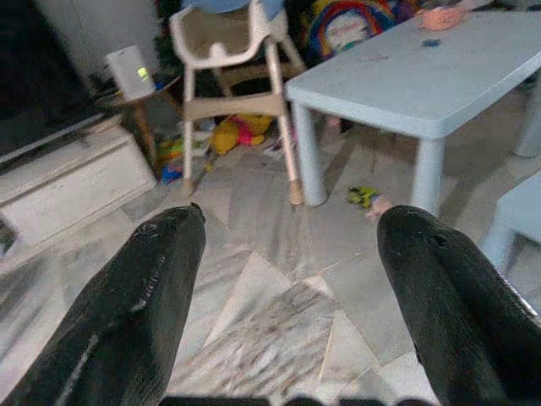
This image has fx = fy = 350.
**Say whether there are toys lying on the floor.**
Yes, there are.

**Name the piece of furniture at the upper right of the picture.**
A light blue table.

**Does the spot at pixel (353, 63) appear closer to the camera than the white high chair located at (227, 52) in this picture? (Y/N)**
Y.

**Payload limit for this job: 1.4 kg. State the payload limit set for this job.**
The payload limit is 1.4 kg.

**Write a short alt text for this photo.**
A gripper's dark fingers reach over a marble-look floor toward a high chair, a light blue table and scattered toys.

